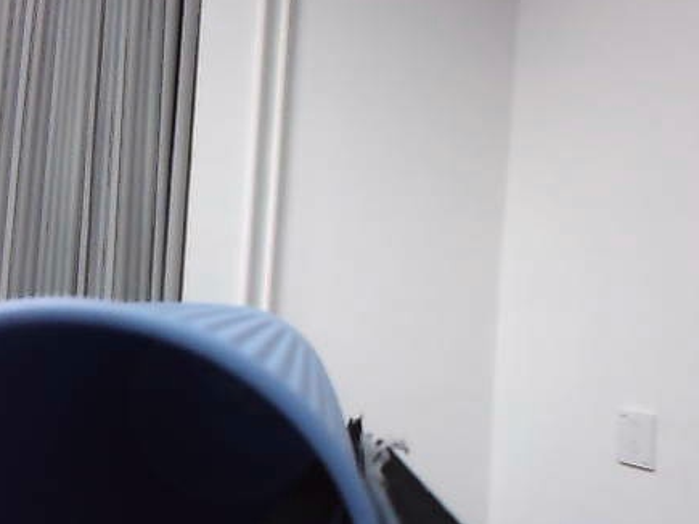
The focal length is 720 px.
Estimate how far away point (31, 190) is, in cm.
160.5
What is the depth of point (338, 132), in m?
1.429
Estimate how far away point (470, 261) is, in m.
1.557
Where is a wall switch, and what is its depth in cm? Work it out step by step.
Position in the image: (638, 436)
Edges: (637, 409), (637, 468)
Size in the image = 468 - 409 = 59 px
Physical size ~ 10.2 cm
Distance = focal length * physical size / size in the image = 720 * 10.2 / 59 = 124.5 cm
